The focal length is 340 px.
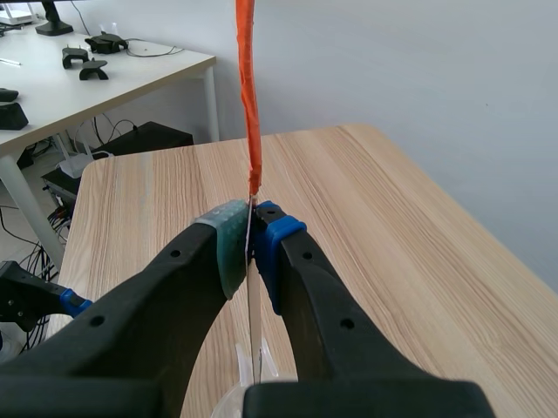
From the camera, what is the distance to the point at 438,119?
833mm

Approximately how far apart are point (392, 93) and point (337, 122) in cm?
18.6

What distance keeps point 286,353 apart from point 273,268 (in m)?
0.302

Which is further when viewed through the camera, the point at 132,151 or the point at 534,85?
the point at 132,151

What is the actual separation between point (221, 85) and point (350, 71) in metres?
0.484

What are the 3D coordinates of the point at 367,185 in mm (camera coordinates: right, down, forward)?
(147, -39, 607)

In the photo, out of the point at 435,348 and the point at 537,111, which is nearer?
the point at 435,348

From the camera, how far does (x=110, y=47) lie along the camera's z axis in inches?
41.98

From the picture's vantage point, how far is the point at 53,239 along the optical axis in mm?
848

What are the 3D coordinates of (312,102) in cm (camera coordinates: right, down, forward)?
(8.3, -31.1, 100.9)

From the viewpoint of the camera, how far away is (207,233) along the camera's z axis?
9.7cm

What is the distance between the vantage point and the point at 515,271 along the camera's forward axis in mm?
462

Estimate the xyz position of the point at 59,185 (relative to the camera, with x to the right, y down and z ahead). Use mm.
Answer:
(-660, -62, 991)

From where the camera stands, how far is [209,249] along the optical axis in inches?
3.76

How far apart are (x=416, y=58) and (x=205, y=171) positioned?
1.822 feet

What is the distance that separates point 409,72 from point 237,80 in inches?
21.92

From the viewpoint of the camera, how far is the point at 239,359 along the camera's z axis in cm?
36.2

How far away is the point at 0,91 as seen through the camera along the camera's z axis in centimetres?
76.0

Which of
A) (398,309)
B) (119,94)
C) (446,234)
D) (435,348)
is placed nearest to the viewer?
(435,348)

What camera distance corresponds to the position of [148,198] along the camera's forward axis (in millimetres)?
567

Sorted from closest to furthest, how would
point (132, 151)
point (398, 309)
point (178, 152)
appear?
point (398, 309) → point (178, 152) → point (132, 151)

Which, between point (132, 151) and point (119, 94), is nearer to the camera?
point (119, 94)

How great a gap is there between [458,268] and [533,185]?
0.483 metres
